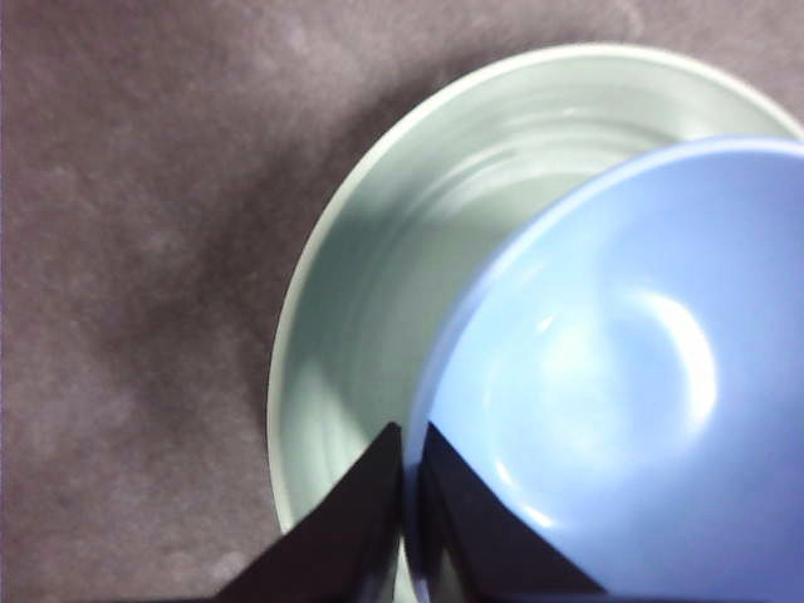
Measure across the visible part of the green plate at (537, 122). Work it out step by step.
True size ≈ 14.9 cm
Edge pixels: (270, 380), (691, 59)
Apparent size = √((691 - 270)² + (380 - 59)²) = 529 px
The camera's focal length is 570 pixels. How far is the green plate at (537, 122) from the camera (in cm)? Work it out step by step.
Depth = focal length × true size / apparent size = 570 × 14.9 / 529 = 16.1 cm
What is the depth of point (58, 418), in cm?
14.7
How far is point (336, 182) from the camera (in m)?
0.17
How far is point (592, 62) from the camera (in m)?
0.16
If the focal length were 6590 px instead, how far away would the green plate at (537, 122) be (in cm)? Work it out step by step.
Depth = focal length × true size / apparent size = 6590 × 14.9 / 529 = 185.6 cm
